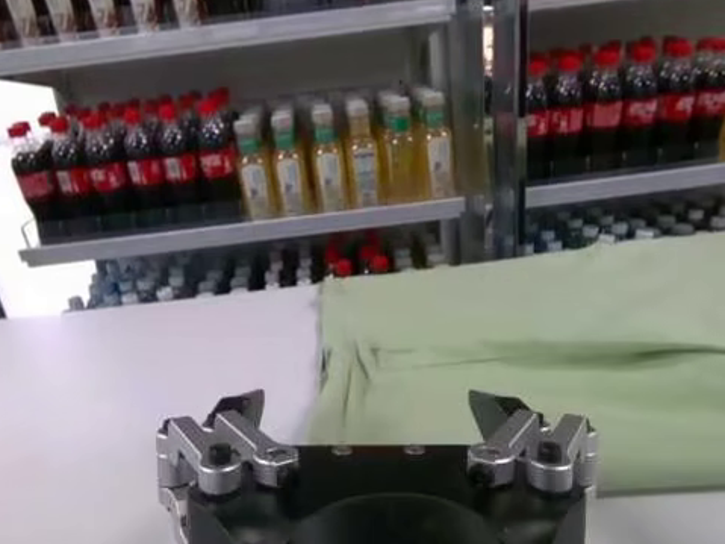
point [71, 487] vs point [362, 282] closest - Point [71, 487]
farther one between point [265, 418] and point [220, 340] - Point [220, 340]
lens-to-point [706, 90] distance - 97.7 cm
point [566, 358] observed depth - 33.5 cm
